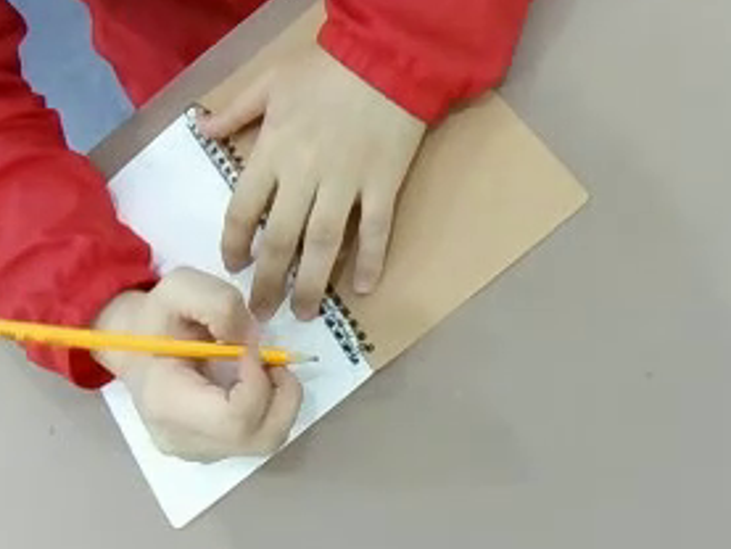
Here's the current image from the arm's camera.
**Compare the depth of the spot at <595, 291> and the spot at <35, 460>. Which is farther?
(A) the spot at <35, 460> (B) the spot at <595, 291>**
A

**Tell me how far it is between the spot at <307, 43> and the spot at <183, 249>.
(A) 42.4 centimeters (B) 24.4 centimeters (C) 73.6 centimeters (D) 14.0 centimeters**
D

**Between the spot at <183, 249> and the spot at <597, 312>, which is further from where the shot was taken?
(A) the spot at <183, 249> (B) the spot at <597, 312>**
A

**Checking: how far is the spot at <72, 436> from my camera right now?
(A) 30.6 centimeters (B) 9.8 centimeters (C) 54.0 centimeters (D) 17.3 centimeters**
C

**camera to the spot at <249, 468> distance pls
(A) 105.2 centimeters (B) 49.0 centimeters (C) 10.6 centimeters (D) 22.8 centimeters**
B

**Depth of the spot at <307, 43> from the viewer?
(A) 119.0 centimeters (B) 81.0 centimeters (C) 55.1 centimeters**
C

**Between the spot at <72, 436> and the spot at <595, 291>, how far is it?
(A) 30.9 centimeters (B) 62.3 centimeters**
A

